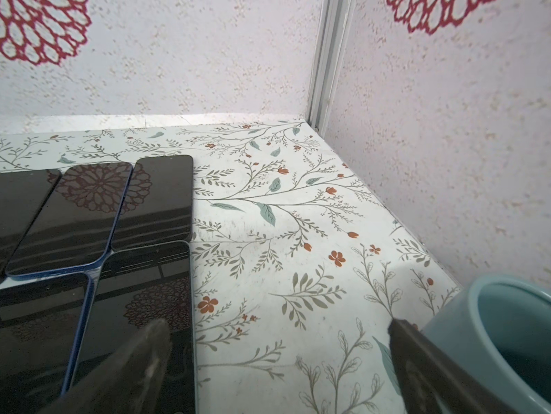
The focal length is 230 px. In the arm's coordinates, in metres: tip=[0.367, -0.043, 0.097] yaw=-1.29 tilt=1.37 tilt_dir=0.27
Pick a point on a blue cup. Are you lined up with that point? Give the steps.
Blue cup: pixel (524, 340)
Where the gripper would land, going straight down: (272, 401)
Gap right in the image ≈ 0.167 m
Gap up in the image ≈ 0.027 m
Image right, in the arm's axes = (cos(yaw), sin(yaw)) = (cos(-1.29), sin(-1.29)) = (0.277, -0.961)
Image up, in the arm's axes = (-sin(yaw), cos(yaw)) = (0.961, 0.277)
Move = gap right * image right + gap up * image up = 0.167 * (0.277, -0.961) + 0.027 * (0.961, 0.277) = (0.072, -0.153) m
New position = tip + move = (0.367, -0.043) + (0.072, -0.153) = (0.439, -0.196) m
Distance to move = sqrt(0.072^2 + (-0.153)^2) = 0.169 m
Lined up (within 0.02 m)? 0.169 >= 0.02, so no
